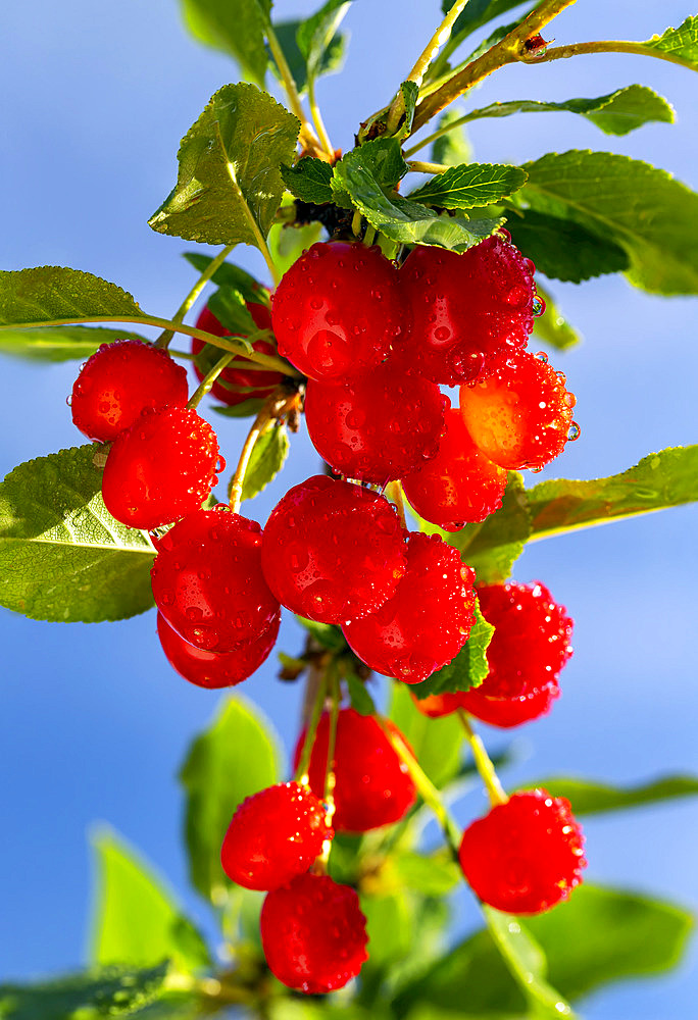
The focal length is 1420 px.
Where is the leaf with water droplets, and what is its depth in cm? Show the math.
Location: (230, 170)
Endpoints: (197, 240), (266, 93)
Size in pixels = √((266 − 197)² + (240 − 93)²) = 162 px
Physical size ≈ 2.3 cm
Depth = focal length × physical size / size in pixels = 1420 × 2.3 / 162 = 20.2 cm
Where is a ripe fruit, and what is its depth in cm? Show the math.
Location: (418, 614)
Endpoints: (384, 673), (457, 552)
Size in pixels = √((457 − 384)² + (673 − 552)²) = 141 px
Physical size ≈ 2.0 cm
Depth = focal length × physical size / size in pixels = 1420 × 2.0 / 141 = 20.1 cm
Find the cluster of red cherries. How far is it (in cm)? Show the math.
Location: (357, 558)
Endpoints: (342, 242), (357, 971)
Size in pixels = √((357 − 342)² + (971 − 242)²) = 729 px
Physical size ≈ 10.3 cm
Depth = focal length × physical size / size in pixels = 1420 × 10.3 / 729 = 20.1 cm
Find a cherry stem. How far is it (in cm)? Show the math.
Location: (425, 788)
Endpoints: (379, 716), (457, 859)
Size in pixels = √((457 − 379)² + (859 − 716)²) = 163 px
Physical size ≈ 3.0 cm
Depth = focal length × physical size / size in pixels = 1420 × 3.0 / 163 = 26.1 cm
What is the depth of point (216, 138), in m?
0.194
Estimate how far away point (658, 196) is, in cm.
23.7
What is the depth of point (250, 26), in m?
0.252
